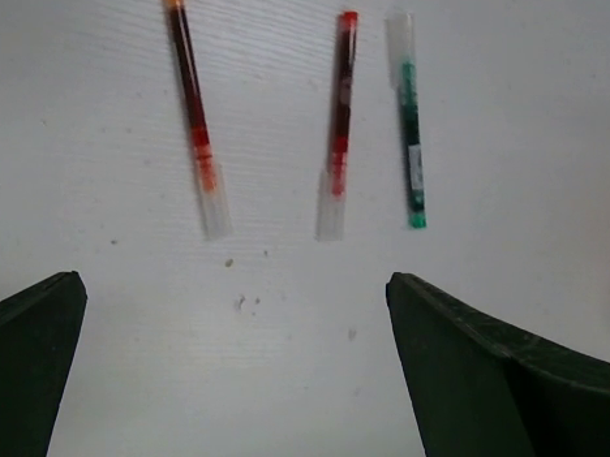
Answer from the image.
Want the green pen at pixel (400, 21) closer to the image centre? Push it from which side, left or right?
right

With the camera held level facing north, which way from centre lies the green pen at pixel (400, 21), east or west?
east

